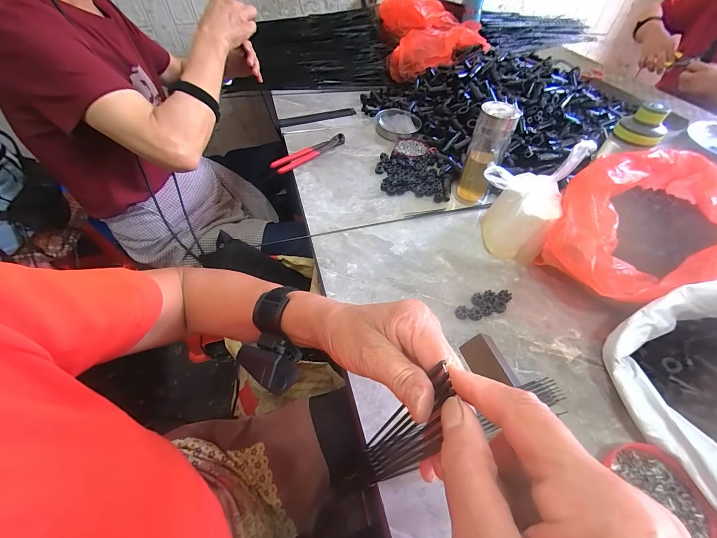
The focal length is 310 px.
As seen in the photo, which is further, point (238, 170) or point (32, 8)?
point (238, 170)

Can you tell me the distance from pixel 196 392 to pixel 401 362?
1.231 m

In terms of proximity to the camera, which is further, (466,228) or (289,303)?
(466,228)

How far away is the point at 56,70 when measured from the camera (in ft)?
1.532

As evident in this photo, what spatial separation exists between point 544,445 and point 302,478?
44.2 centimetres

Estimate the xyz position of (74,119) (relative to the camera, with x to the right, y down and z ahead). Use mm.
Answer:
(-478, -251, 514)

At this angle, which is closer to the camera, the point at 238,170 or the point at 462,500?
the point at 462,500

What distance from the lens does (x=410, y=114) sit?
821 mm

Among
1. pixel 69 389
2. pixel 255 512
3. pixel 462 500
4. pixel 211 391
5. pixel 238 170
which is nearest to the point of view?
pixel 462 500

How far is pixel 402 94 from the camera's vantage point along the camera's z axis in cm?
89.0

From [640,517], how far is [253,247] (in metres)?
0.723

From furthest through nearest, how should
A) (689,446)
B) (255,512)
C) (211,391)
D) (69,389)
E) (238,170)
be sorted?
(211,391)
(238,170)
(255,512)
(689,446)
(69,389)

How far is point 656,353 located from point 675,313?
0.182 feet

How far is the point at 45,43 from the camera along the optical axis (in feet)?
1.497

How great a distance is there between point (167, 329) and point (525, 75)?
0.989 meters

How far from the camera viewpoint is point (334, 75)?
97.8 cm

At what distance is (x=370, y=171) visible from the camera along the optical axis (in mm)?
688

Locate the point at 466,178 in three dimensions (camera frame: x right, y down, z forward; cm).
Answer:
(21.1, -17.8, 59.8)

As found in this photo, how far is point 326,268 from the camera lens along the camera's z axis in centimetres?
50.8

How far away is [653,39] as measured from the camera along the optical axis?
1092 mm

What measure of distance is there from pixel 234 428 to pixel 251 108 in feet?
4.203

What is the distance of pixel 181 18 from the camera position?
109.8 cm

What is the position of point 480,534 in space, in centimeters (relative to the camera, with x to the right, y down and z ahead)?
(4.2, 9.2, 10.6)
